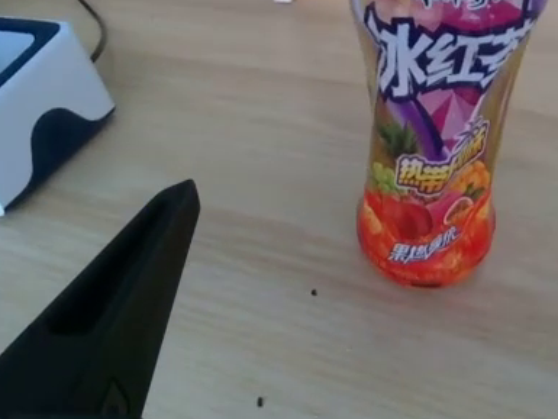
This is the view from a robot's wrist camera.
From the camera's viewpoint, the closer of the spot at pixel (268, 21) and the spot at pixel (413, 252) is the spot at pixel (413, 252).
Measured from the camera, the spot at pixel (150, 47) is 42.9 centimeters away.
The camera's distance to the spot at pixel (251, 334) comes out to 21.4 centimeters.
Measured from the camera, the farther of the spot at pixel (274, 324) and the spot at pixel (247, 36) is the spot at pixel (247, 36).
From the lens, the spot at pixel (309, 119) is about 32.2 centimeters away.
